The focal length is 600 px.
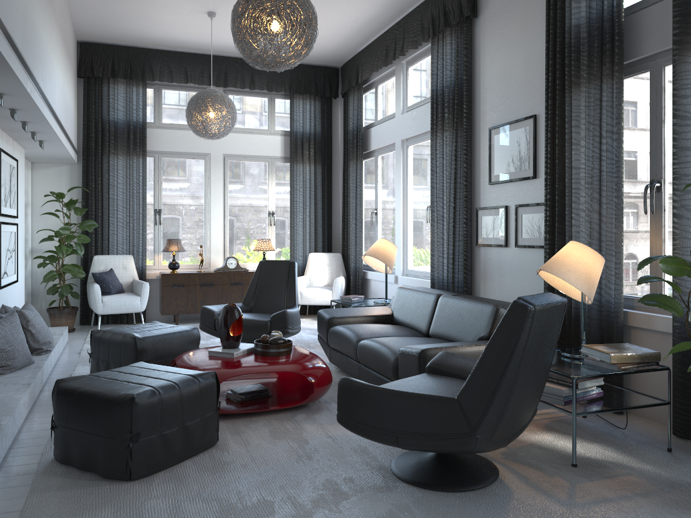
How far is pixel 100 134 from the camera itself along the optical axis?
699cm

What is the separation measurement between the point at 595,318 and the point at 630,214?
2.17ft

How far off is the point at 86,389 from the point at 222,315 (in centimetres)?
115

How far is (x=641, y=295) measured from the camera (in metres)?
3.54

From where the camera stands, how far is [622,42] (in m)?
3.47

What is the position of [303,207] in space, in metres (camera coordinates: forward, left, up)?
(7.82, 0.54, 0.36)

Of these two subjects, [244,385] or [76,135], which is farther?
[76,135]

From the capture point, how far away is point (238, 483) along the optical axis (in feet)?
8.31

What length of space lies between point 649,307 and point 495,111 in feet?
6.72

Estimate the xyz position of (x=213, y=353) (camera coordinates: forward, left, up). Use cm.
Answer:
(371, 82, -74)

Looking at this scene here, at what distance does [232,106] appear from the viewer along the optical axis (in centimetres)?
601

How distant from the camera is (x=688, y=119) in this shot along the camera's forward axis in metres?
3.06

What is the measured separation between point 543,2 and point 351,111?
3631 mm

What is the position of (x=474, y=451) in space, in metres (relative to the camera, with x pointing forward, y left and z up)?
(2.31, -0.50, -0.84)

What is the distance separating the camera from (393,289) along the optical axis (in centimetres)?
667

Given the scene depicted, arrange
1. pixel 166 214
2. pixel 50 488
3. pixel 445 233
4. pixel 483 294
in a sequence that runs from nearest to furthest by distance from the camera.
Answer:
pixel 50 488 → pixel 483 294 → pixel 445 233 → pixel 166 214

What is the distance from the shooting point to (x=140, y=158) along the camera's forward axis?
23.5 ft

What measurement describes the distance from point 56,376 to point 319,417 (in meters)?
2.27

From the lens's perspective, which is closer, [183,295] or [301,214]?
[183,295]

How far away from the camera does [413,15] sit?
232 inches

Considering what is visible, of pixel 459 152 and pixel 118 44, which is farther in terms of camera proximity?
pixel 118 44

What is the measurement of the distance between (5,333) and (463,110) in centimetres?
388

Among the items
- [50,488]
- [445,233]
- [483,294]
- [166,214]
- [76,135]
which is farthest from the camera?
[166,214]
